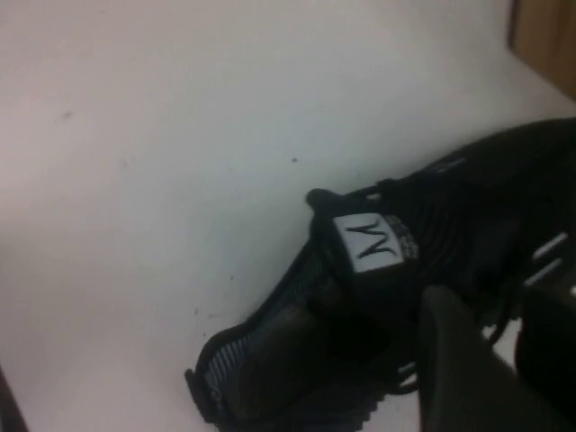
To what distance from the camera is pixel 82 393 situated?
0.340 metres

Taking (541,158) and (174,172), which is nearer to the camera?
(541,158)

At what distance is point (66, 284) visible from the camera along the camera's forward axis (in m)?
0.378

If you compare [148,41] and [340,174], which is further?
[148,41]

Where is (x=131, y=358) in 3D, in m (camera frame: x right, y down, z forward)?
(-0.094, 0.086, 0.344)

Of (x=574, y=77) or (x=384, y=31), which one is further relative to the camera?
(x=384, y=31)

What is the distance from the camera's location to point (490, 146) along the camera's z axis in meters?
0.359

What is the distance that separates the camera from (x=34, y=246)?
39.8cm

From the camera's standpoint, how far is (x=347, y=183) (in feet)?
1.226

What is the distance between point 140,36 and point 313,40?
0.160m

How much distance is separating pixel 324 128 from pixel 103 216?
175mm

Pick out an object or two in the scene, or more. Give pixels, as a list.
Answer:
- shoe [378,297]

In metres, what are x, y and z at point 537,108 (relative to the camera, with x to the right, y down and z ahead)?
(0.174, -0.077, 0.370)

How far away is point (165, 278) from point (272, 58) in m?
0.201

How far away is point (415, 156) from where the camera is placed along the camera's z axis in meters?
0.373

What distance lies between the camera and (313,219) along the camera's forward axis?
0.355 meters

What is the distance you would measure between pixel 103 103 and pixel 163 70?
0.057 meters

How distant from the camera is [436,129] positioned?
0.379 m
